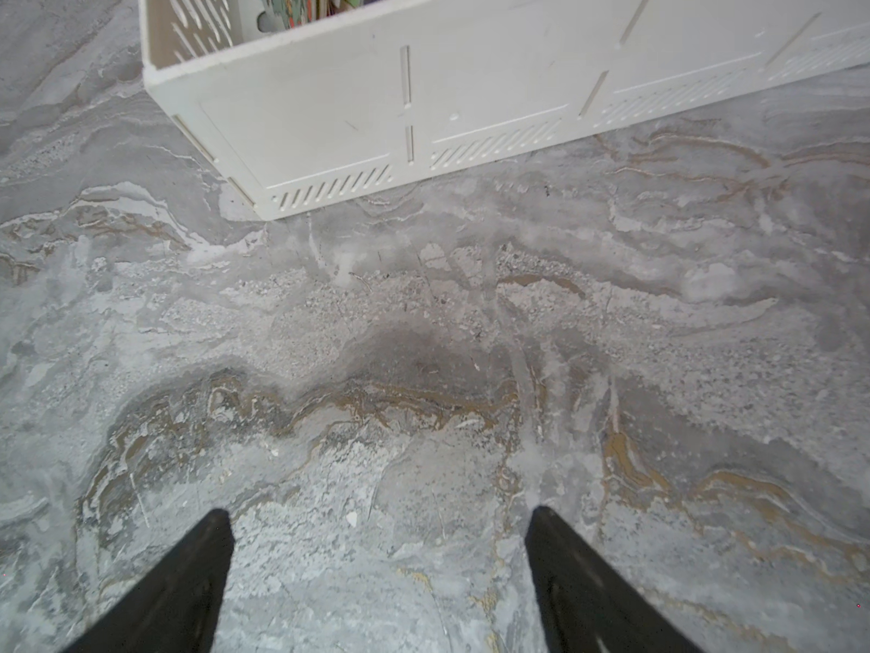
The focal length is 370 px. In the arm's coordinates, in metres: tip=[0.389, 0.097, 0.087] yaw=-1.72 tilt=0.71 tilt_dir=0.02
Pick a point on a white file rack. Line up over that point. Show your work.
White file rack: pixel (334, 130)
Spot straight below the gripper: (408, 480)
Error right in the picture: about -0.024 m
Error up in the picture: about 0.131 m
Picture right, in the arm's axes = (cos(yaw), sin(yaw)) = (cos(-1.72), sin(-1.72)) = (-0.149, -0.989)
Picture up, in the arm's axes = (-sin(yaw), cos(yaw)) = (0.989, -0.149)
Move = error right * picture right + error up * picture up = -0.024 * (-0.149, -0.989) + 0.131 * (0.989, -0.149) = (0.133, 0.004) m
New position = tip + move = (0.389, 0.097) + (0.133, 0.004) = (0.522, 0.101) m
Length of the move = sqrt(0.133^2 + 0.004^2) = 0.133 m
Lined up before moving (within 0.02 m)? 0.133 >= 0.02, so no
